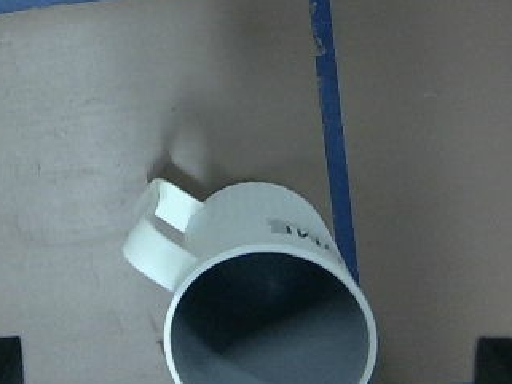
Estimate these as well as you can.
### For the next grasp on the cup @ (283, 362), shift left or shift right?
right

### If the hand keeps moving straight where it points, how far until the fingertips are level with the cup @ (283, 362)? Measure in inches. Roughly is fine. Digits only.
7

### Using the camera on the wrist, should the hand be nudged up or down to point right at the cup @ (283, 362)?
down

